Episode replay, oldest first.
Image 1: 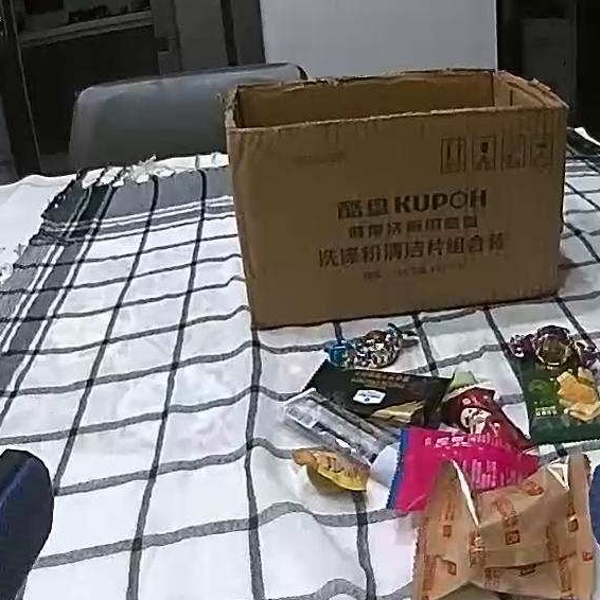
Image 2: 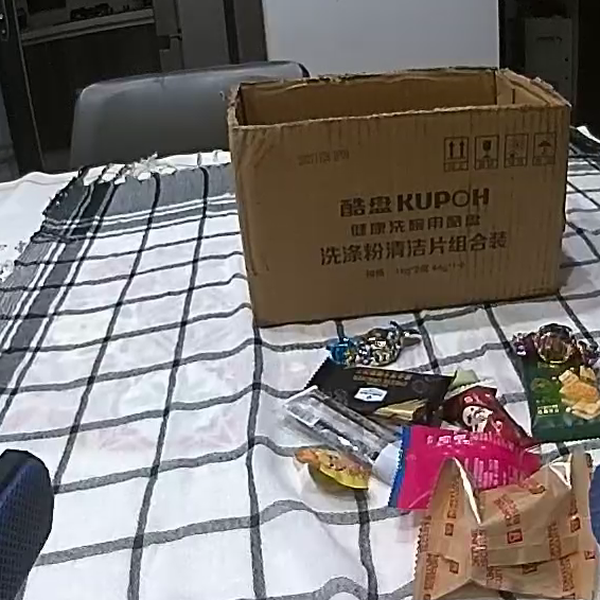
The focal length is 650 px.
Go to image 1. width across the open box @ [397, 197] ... 9.0 inches
